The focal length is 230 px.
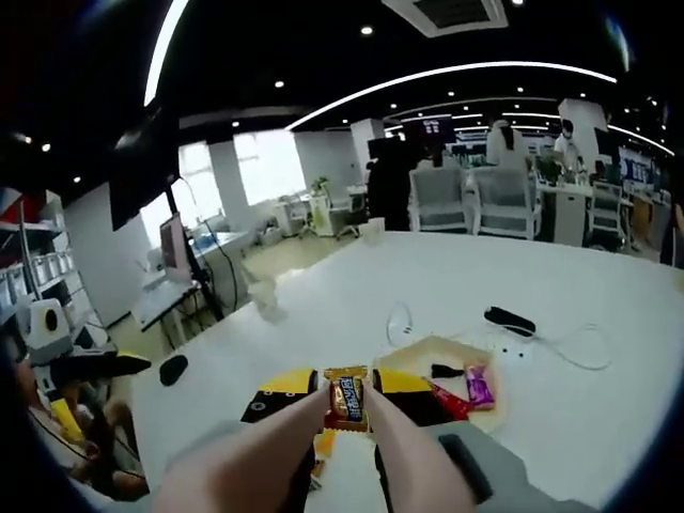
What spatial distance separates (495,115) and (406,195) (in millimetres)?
1226

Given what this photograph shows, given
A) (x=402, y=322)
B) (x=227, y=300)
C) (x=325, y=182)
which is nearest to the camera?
(x=402, y=322)

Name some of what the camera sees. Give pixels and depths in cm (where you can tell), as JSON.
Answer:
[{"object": "table", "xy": [599, 395]}, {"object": "purple sweet", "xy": [478, 386], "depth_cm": 24.0}, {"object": "shallow cream container", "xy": [428, 358], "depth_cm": 33.3}]

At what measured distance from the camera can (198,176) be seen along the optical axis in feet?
11.598

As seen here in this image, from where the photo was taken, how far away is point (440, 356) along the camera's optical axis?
1.075ft

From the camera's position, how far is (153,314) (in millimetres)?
495

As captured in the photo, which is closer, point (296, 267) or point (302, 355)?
point (302, 355)

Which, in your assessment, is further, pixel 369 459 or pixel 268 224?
pixel 268 224

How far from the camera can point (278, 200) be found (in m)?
4.609

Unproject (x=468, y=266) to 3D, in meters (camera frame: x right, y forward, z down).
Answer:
(0.359, 0.590, 0.005)

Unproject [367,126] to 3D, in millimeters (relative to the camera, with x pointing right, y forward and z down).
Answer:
(575, 5143, -3649)

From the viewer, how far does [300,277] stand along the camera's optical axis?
77.4cm

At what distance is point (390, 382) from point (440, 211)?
5.928 ft

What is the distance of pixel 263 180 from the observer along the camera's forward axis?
15.113 ft

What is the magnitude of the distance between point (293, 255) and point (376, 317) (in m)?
3.091

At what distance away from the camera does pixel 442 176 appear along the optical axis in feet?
5.113

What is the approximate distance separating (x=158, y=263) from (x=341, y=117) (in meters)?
5.383

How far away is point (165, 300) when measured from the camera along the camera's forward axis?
56.8 cm
